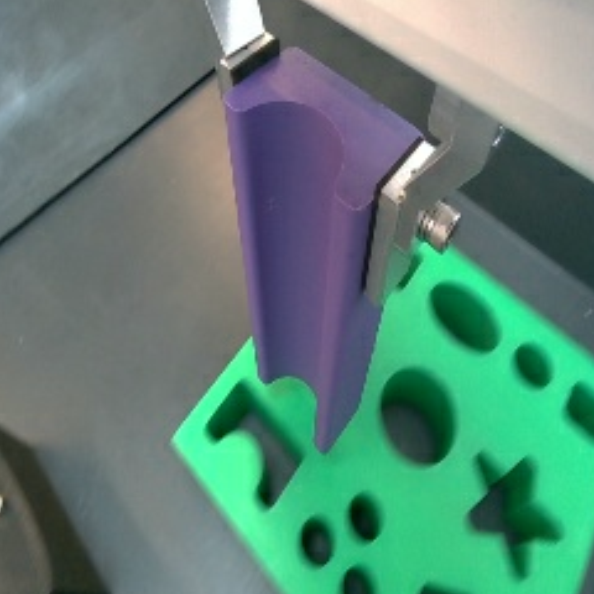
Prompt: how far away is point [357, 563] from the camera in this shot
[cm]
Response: 22.4 centimetres

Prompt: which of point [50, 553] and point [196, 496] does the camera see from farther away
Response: Point [196, 496]

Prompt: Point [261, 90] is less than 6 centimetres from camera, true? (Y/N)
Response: N

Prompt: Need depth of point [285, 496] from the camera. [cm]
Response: 24.0 centimetres

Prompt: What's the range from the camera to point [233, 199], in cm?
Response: 40.5 centimetres

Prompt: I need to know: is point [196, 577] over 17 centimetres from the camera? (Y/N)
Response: Y

